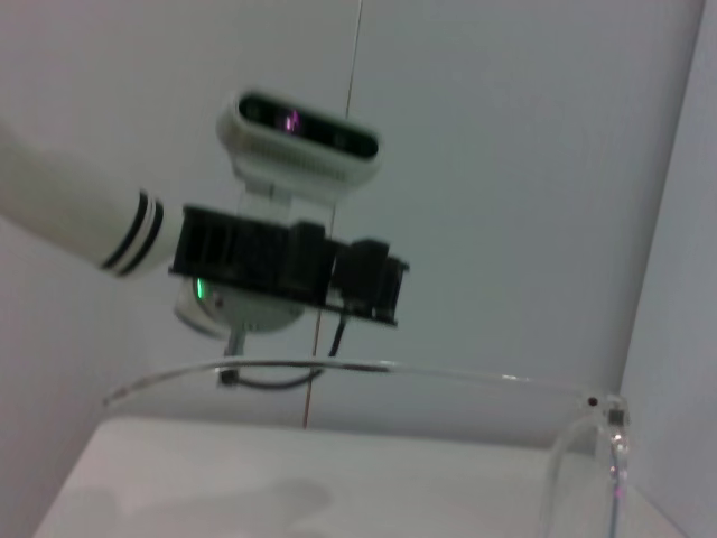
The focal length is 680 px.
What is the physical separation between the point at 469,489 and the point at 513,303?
233 millimetres

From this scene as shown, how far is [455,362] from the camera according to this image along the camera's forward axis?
83.1cm

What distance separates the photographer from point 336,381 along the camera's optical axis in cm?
81.3

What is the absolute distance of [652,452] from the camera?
74.6cm

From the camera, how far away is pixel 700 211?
2.326 feet

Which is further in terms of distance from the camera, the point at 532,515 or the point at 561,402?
the point at 561,402

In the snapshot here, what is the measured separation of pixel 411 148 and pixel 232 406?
365mm

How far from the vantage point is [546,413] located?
866 mm

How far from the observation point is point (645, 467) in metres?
0.76

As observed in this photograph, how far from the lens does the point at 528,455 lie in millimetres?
815

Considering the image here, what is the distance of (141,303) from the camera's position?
77.1 cm

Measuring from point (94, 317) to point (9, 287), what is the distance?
9.3cm

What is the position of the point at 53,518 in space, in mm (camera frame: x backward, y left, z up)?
(-546, 249, -197)

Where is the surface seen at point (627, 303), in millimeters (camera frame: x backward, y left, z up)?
(-851, -326, -40)

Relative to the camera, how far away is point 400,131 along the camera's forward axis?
770 millimetres

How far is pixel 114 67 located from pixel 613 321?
65.2cm

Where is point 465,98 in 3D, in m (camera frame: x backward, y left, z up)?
(-0.770, -0.112, 0.195)

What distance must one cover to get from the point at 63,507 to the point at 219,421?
231 millimetres

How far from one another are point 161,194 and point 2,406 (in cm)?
29.9
